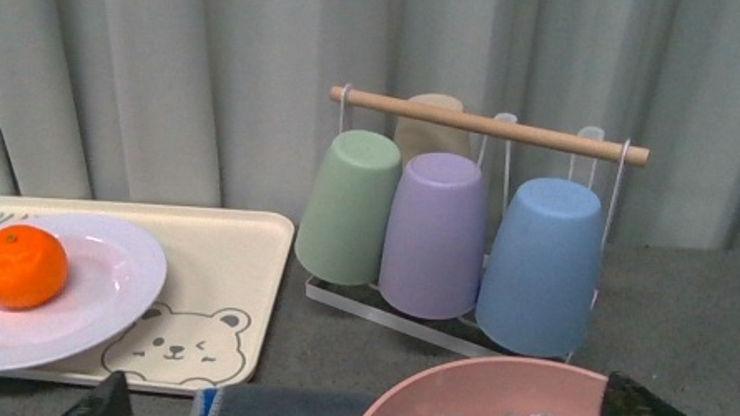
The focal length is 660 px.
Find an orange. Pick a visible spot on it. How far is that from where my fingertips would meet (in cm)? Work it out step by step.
Where the fingertips would meet: at (350, 389), depth ≈ 10.0 cm
Orange: at (22, 262), depth ≈ 55.4 cm
Forward = object depth - fingertip depth = 55.4 - 10.0 = 45.4 cm
Right of the fingertips ≈ -24.0 cm
Down from the fingertips ≈ -0.5 cm
Distance = √(forward² + right² + down²) = √(45.4² + (-24.0)² + (-0.5)²) = 51.4 cm
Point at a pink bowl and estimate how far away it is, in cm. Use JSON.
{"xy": [481, 390], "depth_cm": 38.1}
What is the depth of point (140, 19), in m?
0.603
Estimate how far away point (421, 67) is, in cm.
64.2
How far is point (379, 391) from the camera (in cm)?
50.0
